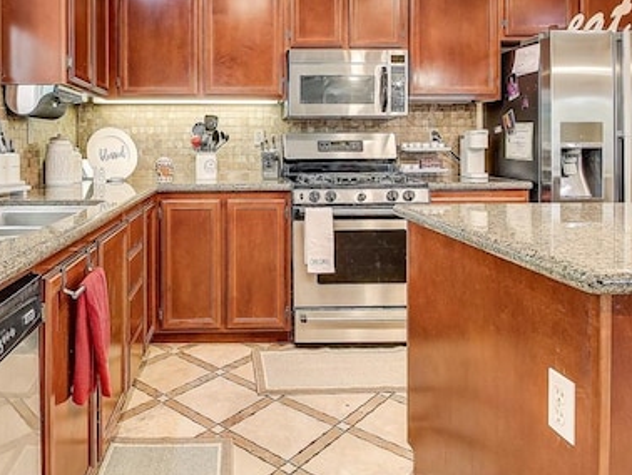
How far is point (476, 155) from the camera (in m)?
3.66
